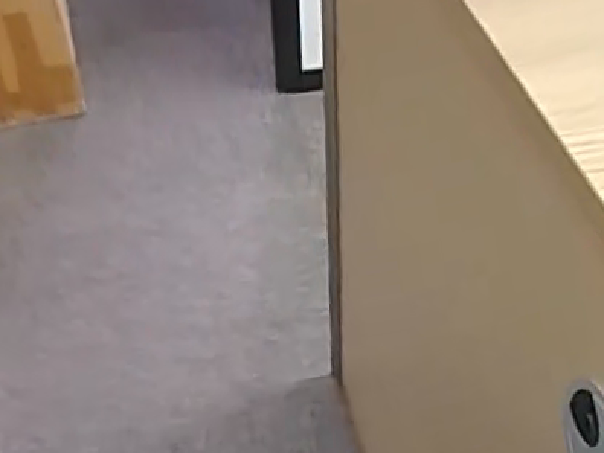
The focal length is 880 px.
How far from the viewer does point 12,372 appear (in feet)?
4.17

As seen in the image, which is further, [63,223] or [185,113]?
[185,113]

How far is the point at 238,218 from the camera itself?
1.42 meters

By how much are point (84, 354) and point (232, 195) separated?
35.0 cm

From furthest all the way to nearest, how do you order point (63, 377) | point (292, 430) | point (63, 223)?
point (63, 223)
point (63, 377)
point (292, 430)

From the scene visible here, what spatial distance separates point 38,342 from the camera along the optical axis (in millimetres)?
1304

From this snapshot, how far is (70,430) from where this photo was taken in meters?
1.17

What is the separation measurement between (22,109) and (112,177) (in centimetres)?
22.1

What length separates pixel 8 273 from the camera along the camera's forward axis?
4.640 ft

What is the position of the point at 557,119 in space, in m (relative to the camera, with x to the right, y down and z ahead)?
(0.105, -0.044, 0.354)

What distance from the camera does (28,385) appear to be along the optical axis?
1.25 meters

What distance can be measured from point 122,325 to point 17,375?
0.16 m

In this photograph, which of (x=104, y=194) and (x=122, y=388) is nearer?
(x=122, y=388)

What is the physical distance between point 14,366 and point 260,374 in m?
0.35

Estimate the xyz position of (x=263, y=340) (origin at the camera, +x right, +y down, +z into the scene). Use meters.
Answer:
(-0.054, 0.164, 1.261)

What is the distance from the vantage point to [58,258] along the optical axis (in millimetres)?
1415

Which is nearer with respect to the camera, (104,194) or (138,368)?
(138,368)

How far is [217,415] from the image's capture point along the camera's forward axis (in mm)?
1149

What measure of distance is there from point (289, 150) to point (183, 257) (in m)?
0.29

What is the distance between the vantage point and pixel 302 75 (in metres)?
1.75

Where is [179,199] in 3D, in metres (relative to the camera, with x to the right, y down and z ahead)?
(-0.209, -0.047, 1.540)

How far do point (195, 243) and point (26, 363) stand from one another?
0.29 metres

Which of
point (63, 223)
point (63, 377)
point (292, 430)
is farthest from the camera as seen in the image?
point (63, 223)
